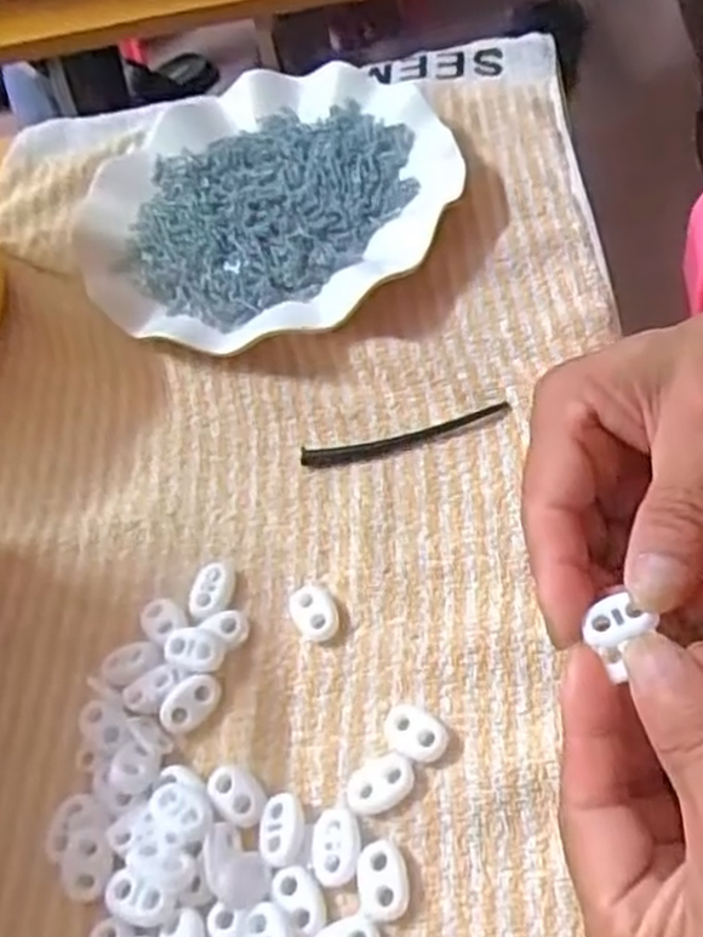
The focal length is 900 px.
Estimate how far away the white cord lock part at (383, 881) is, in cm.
27.8
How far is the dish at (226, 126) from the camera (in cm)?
43.7
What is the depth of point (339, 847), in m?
0.28
